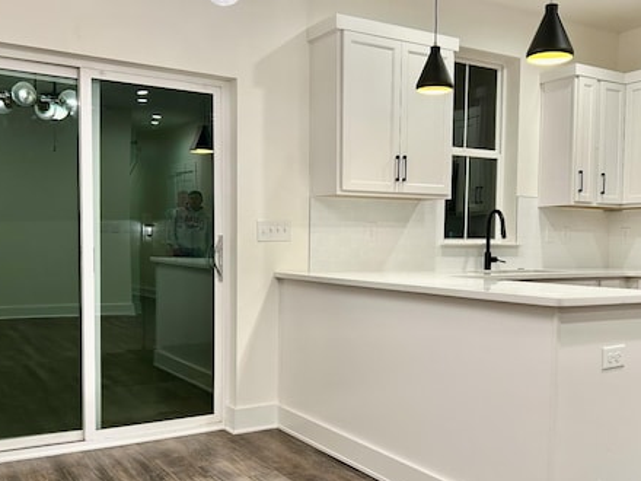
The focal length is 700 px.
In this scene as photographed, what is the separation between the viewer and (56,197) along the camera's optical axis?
12.2 ft

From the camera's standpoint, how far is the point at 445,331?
285 cm

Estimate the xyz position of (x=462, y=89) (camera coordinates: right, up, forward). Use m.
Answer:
(1.04, 1.10, 5.10)

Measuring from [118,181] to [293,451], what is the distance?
1.75 meters

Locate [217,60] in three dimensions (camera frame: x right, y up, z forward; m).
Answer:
(-0.58, 1.01, 4.02)

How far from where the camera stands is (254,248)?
414cm

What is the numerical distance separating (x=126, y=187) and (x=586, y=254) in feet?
11.9

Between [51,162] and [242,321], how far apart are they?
1.35m

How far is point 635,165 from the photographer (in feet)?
16.9

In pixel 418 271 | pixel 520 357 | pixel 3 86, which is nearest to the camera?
pixel 520 357

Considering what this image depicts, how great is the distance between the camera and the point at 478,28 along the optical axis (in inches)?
195

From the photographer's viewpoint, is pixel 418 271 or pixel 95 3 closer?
pixel 95 3

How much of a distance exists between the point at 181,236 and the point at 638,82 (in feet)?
11.6

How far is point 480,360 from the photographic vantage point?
266cm

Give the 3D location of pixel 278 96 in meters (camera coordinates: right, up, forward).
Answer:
(-0.24, 0.85, 4.22)

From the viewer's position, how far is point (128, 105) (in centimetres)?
393

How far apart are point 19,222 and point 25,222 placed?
0.03 metres

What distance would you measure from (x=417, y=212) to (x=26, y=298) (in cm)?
244

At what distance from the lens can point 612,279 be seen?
4839 millimetres

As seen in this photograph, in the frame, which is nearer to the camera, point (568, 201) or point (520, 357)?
point (520, 357)

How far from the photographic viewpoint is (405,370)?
310 cm

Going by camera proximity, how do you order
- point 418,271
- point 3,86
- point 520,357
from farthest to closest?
point 418,271 > point 3,86 > point 520,357

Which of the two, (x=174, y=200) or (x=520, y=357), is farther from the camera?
(x=174, y=200)
